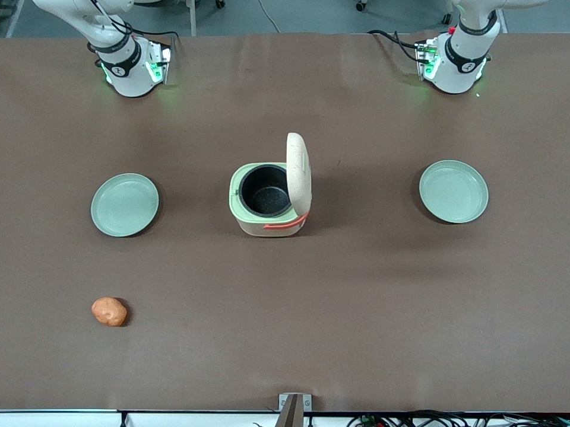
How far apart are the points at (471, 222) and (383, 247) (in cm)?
26.1
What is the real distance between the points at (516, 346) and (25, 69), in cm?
173.9
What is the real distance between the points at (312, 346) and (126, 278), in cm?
54.2
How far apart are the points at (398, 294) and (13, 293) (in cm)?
104.8
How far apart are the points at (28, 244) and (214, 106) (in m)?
0.69
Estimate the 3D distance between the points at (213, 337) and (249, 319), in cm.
10.2
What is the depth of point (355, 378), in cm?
98.0
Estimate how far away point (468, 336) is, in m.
1.01
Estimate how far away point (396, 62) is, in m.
1.33
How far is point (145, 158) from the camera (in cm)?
121.4
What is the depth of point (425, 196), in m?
1.15
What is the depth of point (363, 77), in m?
1.30
